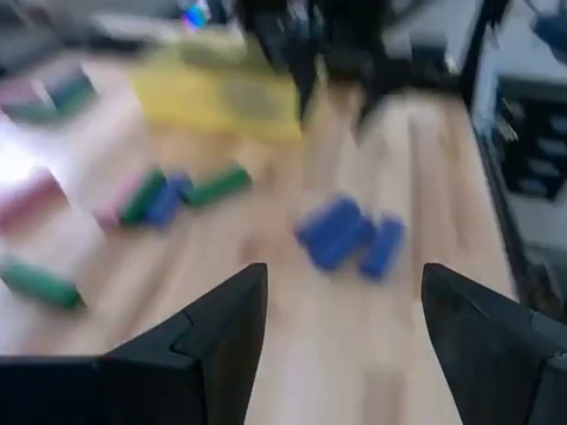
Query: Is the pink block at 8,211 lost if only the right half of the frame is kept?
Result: Yes.
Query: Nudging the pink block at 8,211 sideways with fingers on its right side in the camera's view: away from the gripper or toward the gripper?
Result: Away from the gripper.
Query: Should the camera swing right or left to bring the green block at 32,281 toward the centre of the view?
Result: Left.
